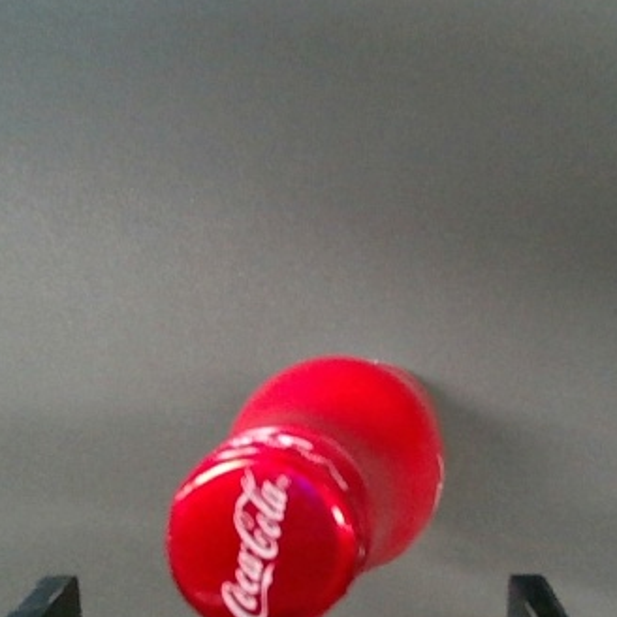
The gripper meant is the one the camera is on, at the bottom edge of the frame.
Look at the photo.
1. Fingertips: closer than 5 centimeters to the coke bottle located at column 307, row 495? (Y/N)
N
